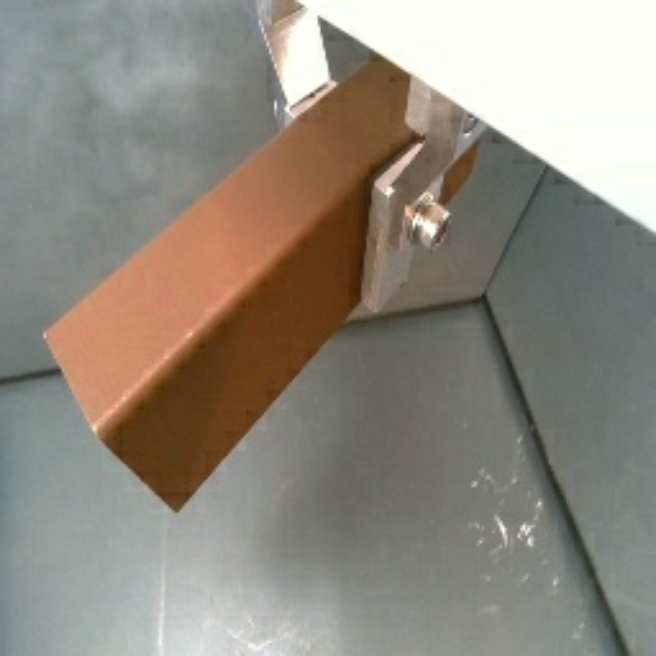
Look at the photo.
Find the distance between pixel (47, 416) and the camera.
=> 28.5 centimetres
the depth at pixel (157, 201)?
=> 28.2 centimetres
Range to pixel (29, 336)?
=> 28.9 centimetres
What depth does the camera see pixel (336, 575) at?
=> 23.8 centimetres
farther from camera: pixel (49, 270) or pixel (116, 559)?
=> pixel (49, 270)
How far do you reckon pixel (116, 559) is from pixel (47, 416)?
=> 10.2 centimetres
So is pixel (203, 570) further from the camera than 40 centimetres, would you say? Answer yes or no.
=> no
